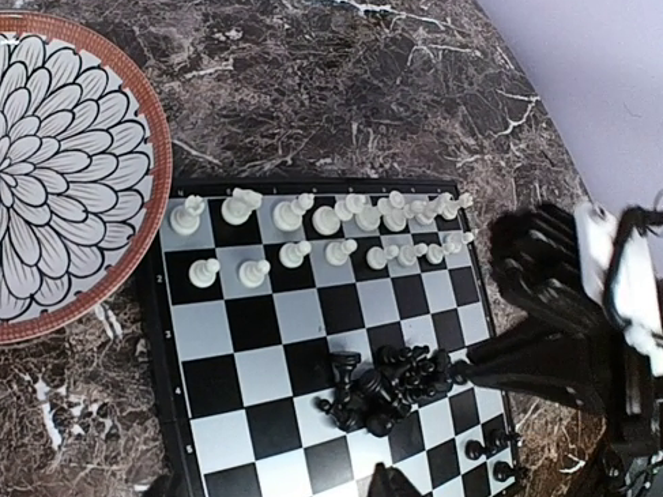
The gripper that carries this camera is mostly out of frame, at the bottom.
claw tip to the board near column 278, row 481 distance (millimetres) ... 178
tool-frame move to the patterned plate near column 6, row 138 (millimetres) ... 164 to the left, 45 up and 191 forward
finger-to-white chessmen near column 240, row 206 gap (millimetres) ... 201
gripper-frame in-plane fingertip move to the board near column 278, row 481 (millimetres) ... 3 to the right and 140 down
